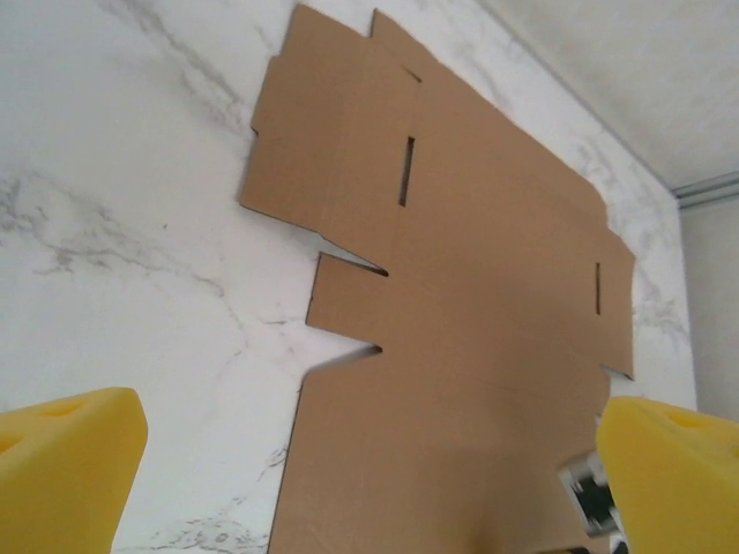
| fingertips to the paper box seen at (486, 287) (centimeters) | 30 |
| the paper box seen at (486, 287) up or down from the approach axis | down |
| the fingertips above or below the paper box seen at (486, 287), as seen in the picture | below |
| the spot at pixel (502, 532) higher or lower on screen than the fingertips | lower |
